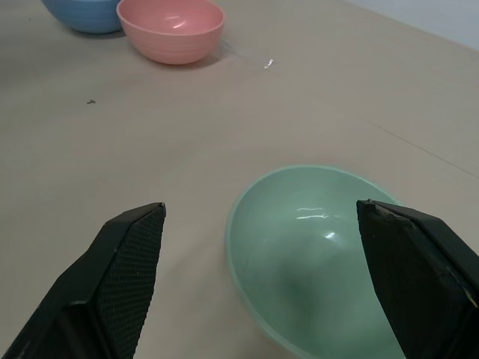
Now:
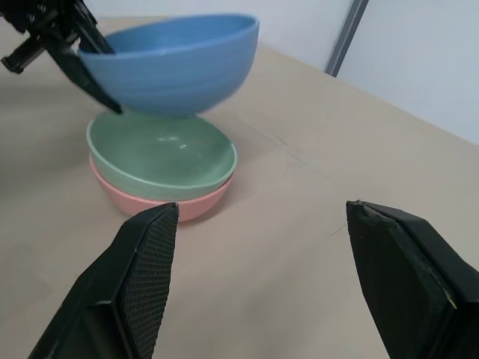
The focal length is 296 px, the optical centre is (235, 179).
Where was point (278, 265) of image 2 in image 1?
[208, 147]
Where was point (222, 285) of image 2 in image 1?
[155, 164]
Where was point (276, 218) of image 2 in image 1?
[212, 112]
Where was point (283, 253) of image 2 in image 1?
[215, 139]
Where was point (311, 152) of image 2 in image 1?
[256, 58]
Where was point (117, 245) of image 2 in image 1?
on the gripper
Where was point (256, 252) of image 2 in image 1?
[189, 139]
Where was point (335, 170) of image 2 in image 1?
[278, 72]
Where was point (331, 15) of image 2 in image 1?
out of view
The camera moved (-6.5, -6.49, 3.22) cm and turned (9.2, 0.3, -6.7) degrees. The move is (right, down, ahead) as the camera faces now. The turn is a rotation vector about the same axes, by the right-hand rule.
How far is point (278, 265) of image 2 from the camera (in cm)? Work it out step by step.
In image 1: (208, 147)
Lens distortion: small
Without the rotation = (208, 147) rotated by (-9.2, -0.3, 6.7) degrees = (208, 192)
Shift in y = 192 - 265 = -73 px
Pixels from centre = 192 - 179 = 13 px
Depth = (focal length * move down - pixels from centre * move ahead) / shift = (296 * (-6.49) - 13 * 3.22) / (-73) = (-1921.04 - 41.86) / (-73) = -1962.9 / (-73) = 26.9 cm
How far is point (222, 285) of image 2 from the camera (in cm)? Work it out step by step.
In image 1: (155, 164)
Lens distortion: small
Without the rotation = (155, 164) rotated by (-9.2, -0.3, 6.7) degrees = (153, 202)
Shift in y = 202 - 285 = -83 px
Pixels from centre = 202 - 179 = 23 px
Depth = (focal length * move down - pixels from centre * move ahead) / shift = (296 * (-6.49) - 23 * 3.22) / (-83) = (-1921.04 - 74.06) / (-83) = -1995.1 / (-83) = 24.0 cm
